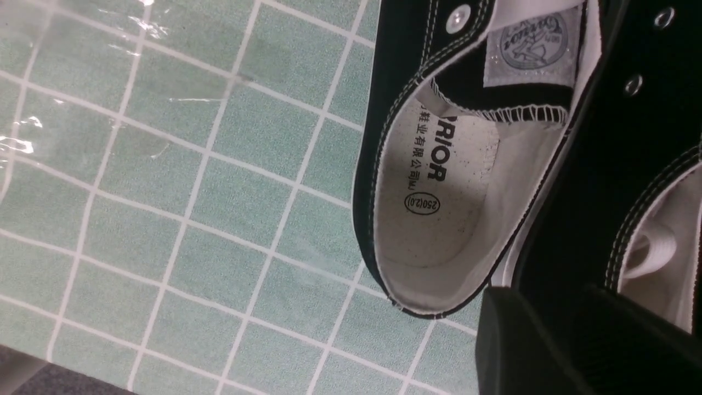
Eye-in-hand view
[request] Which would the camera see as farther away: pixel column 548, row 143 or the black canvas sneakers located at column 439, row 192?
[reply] the black canvas sneakers located at column 439, row 192
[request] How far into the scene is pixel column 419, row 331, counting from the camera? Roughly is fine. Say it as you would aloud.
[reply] twenty-eight centimetres
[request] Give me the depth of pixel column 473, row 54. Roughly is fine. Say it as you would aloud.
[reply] seventeen centimetres
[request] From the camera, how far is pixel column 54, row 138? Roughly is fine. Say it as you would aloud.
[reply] twenty-seven centimetres
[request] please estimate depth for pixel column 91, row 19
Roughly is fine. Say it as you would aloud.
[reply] twenty-five centimetres
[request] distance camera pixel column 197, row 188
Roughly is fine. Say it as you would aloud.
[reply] twenty-seven centimetres
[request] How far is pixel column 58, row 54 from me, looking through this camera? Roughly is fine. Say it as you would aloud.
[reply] twenty-six centimetres
